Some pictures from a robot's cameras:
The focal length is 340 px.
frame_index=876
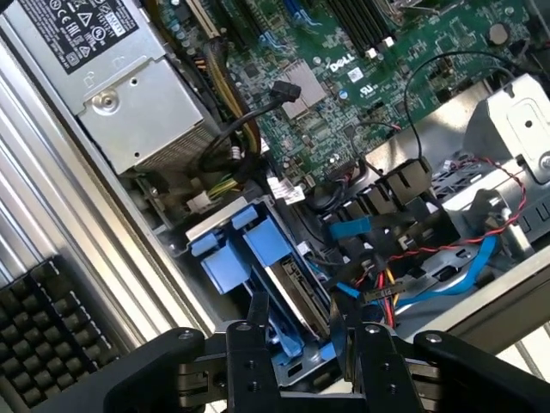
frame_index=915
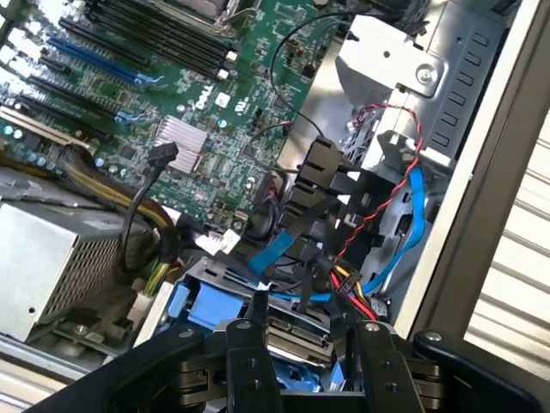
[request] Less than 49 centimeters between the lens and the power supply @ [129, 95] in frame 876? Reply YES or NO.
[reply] YES
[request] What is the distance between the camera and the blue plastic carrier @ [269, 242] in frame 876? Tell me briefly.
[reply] 22.0 centimeters.
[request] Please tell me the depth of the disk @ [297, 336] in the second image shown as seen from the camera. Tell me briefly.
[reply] 20.9 centimeters.
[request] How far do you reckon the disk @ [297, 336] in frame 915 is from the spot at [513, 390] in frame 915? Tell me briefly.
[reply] Best guess: 14.1 centimeters.
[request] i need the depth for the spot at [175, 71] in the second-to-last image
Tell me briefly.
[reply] 20.4 centimeters.
